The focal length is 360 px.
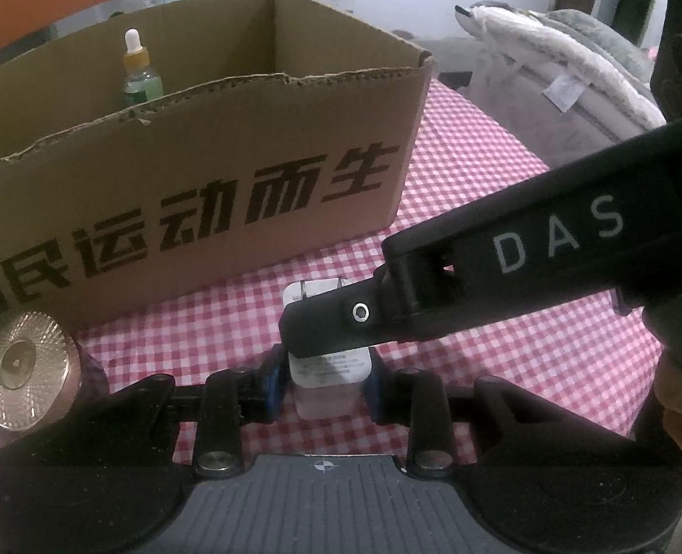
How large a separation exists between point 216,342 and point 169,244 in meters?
0.052

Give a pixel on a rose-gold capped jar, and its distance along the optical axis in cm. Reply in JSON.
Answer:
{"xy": [29, 372], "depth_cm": 10.3}

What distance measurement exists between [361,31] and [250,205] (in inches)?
4.36

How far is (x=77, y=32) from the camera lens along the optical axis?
182 mm

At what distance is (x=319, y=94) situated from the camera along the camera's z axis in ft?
0.399

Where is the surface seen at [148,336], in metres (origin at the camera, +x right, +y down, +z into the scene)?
(-0.096, 0.030, 0.164)

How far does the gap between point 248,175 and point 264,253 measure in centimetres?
5.4

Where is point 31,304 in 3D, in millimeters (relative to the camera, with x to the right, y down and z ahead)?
(-144, 14, 126)

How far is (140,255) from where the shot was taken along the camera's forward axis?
0.466 feet

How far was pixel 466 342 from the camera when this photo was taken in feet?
0.579

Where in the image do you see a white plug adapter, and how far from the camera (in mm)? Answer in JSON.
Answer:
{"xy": [327, 377], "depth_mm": 109}

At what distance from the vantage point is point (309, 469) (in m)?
0.062

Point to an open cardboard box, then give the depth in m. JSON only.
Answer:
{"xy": [207, 190], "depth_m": 0.134}

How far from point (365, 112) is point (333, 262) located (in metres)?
0.087

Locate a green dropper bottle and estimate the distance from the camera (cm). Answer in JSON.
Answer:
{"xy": [141, 74], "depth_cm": 21.8}

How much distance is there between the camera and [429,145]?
0.909 ft

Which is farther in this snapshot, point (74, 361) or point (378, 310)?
point (74, 361)

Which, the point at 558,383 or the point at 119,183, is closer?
the point at 119,183

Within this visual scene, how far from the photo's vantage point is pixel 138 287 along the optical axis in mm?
157

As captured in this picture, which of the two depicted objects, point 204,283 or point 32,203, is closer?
point 32,203

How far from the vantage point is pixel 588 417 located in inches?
5.99
